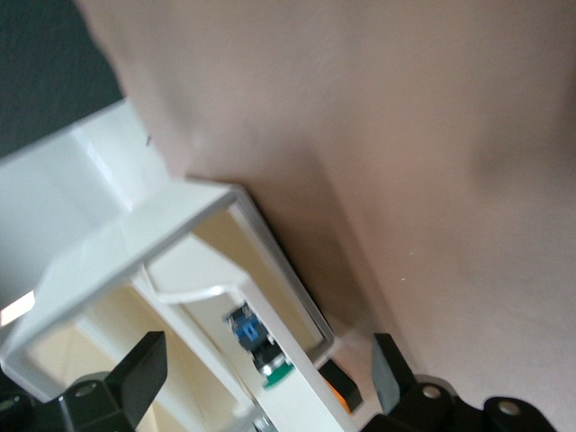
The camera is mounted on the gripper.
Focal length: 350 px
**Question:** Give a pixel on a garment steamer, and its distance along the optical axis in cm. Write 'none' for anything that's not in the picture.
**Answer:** none

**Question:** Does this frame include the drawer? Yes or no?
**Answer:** Yes

